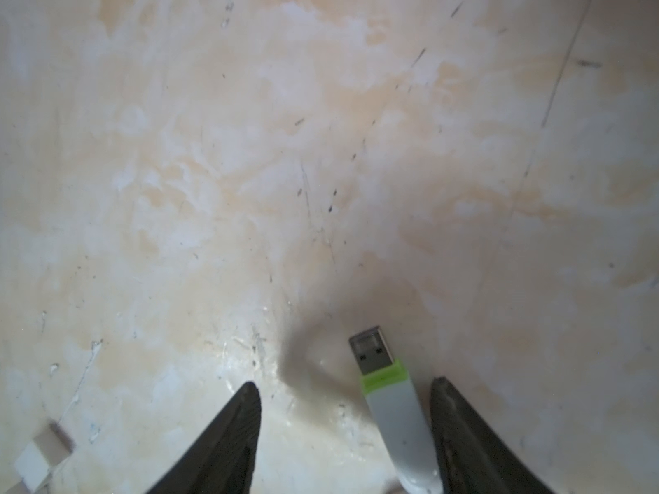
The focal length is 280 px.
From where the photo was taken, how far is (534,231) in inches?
3.35

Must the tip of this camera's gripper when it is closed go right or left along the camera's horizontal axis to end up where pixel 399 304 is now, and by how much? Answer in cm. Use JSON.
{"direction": "right", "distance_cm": 1.9}

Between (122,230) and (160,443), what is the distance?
87 mm

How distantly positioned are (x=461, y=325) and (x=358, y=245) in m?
0.04

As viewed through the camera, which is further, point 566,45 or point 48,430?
point 48,430

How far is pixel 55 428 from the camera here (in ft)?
0.46

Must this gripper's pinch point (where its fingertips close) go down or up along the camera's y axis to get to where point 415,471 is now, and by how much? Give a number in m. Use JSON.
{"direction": "down", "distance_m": 0.022}

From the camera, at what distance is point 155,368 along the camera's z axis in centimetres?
12.3

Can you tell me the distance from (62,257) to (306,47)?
0.14m

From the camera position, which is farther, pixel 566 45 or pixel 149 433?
pixel 149 433

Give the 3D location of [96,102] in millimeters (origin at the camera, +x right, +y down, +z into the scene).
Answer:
(-97, -57, 120)

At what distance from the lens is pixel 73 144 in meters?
0.12

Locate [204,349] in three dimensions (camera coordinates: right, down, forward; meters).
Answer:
(-0.050, 0.039, 0.117)

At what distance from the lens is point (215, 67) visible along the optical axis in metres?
0.11

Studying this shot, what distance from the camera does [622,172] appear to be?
7.8 cm

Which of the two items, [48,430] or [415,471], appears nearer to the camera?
[415,471]

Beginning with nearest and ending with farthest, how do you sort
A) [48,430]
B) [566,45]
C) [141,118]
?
[566,45]
[141,118]
[48,430]

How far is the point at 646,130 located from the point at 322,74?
101 mm

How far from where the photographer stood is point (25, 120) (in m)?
0.13

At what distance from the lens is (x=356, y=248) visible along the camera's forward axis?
0.324 ft

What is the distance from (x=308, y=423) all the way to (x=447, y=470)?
0.05 meters

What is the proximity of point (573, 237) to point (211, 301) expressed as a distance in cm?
12.9

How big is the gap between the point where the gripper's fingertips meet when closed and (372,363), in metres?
0.01

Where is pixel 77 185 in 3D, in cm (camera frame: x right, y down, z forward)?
(-10.8, -2.5, 12.5)

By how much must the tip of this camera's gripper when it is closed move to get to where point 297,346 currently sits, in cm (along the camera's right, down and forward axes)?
(-1.8, -1.3, 1.1)

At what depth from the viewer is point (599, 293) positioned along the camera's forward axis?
0.269 feet

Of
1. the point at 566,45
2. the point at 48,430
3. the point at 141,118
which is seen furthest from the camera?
the point at 48,430
